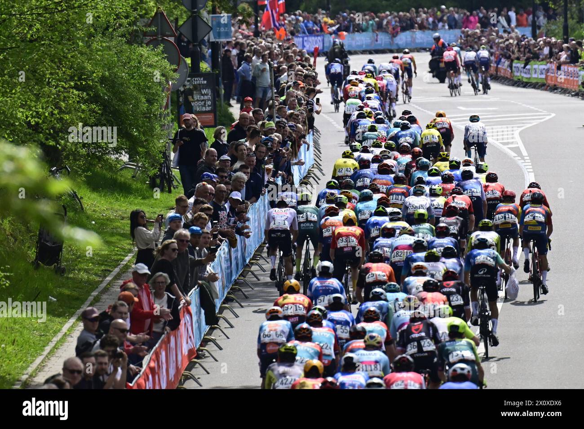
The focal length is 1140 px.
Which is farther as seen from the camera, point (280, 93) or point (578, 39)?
point (578, 39)

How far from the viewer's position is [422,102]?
142ft

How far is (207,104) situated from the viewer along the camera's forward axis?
23516mm

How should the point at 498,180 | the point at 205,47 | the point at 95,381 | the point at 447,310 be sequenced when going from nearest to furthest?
the point at 95,381 → the point at 447,310 → the point at 498,180 → the point at 205,47

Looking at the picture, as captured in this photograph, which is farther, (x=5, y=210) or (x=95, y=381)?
(x=95, y=381)

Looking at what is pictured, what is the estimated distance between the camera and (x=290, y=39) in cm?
5638

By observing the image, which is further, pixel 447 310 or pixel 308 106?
pixel 308 106

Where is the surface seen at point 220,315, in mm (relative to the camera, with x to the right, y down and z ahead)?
(-1067, 1502, 16906)

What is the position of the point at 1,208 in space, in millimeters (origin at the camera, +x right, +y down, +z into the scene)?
(-1238, -26, 4840)

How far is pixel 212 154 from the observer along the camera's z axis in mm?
19578

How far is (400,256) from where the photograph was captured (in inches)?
641

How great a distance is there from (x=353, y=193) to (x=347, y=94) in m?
14.0

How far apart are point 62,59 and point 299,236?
16.4 feet

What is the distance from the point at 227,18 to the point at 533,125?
1210 centimetres

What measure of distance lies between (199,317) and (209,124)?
9.64m

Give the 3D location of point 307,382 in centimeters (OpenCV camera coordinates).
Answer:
(14, 152, 1030)

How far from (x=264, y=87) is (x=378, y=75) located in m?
3.78

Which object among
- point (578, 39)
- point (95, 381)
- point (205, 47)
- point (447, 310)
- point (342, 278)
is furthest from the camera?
point (578, 39)

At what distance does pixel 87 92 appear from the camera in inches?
749

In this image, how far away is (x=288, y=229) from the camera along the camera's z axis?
59.1ft

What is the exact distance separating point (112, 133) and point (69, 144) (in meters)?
1.44

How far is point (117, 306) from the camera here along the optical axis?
11.4 meters

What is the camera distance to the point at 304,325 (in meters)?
12.1
